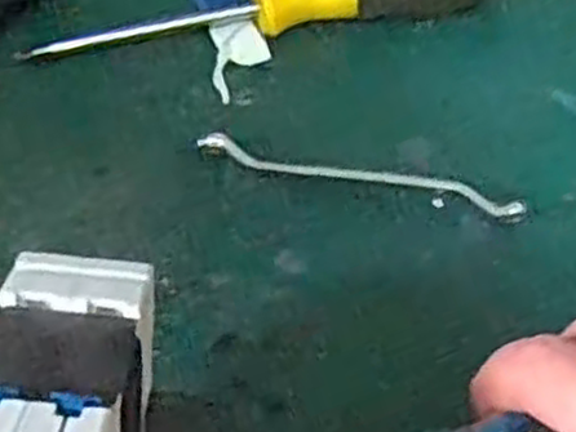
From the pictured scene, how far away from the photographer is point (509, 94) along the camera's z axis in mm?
391

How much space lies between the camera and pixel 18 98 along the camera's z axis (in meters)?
0.373

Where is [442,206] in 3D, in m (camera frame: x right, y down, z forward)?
(0.057, -0.003, 0.351)

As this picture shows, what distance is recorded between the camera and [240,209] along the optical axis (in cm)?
34.7

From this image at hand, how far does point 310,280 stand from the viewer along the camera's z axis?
0.331 meters

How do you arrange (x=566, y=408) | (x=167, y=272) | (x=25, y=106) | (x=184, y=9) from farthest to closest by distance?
(x=184, y=9) > (x=25, y=106) > (x=167, y=272) > (x=566, y=408)

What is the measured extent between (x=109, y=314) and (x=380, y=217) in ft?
0.459

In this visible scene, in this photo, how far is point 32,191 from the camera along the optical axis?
34.5cm

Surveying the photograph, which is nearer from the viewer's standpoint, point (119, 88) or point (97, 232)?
point (97, 232)

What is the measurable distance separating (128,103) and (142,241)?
0.221 ft

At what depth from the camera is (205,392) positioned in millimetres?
300

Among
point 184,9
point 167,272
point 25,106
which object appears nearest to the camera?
point 167,272

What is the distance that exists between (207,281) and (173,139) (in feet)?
0.215

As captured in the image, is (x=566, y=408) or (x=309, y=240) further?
(x=309, y=240)

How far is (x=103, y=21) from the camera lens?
0.405m

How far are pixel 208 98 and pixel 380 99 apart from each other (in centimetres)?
6.9

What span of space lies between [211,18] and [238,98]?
46 mm

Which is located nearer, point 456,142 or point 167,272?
point 167,272

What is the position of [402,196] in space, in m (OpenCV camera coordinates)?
(0.042, -0.007, 0.353)

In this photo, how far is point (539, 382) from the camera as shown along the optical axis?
236mm

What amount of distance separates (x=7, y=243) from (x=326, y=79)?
0.470 ft

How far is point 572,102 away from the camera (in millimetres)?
390

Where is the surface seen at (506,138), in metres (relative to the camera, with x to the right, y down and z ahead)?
(0.086, -0.030, 0.375)
